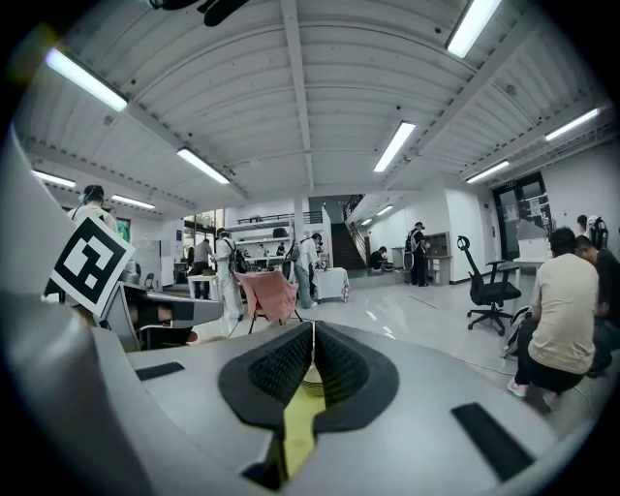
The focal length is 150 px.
Can you estimate how far the surface at <316, 319> is from the surface at <447, 208>? Roughly is fine. -> 4.0 meters.
How far away from the viewer does the surface at <316, 319> sit? Roughly is fine. -> 2.2 meters.
How far off is the surface at <414, 141> from whoever took this picture? Roughly is fine. -> 2.1 meters.
Could you estimate how far the surface at <443, 260> is from the camera? Roughly is fine. -> 3.0 meters.
need distance the surface at <414, 141> to the surface at <384, 328>
Roughly is fine. -> 3.3 meters.
